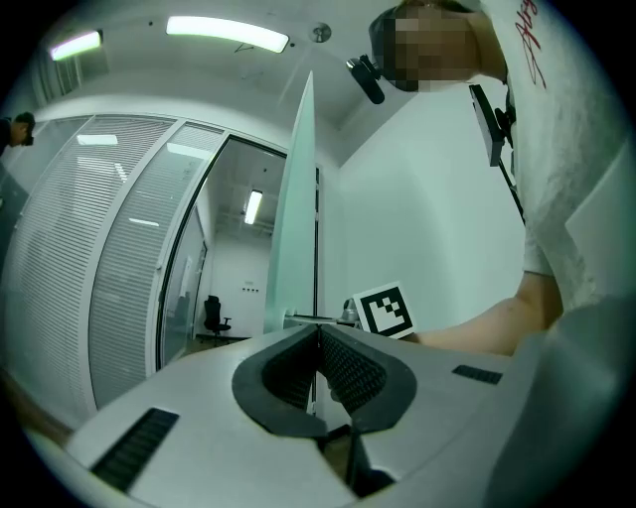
Operator: I want to know how far the surface at x=188, y=308 is from the camera. Roughly is fine. Write numbers in words.
Robot: two hundred twenty-eight centimetres
Operator: In this picture, how far from the camera is the surface at x=356, y=304? Roughly is fine. Write numbers in words.
Robot: seventeen centimetres
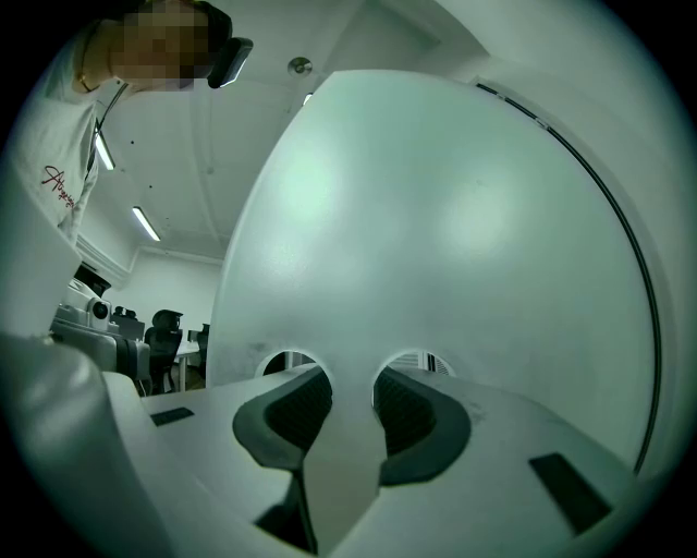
Operator: I want to know how far the surface at x=381, y=269 is from the camera. Roughly is fine. Write numbers in words.
Robot: eleven centimetres
Operator: In this picture, how far from the camera is the surface at x=362, y=332? Roughly is fine. Write numbers in words.
Robot: ten centimetres
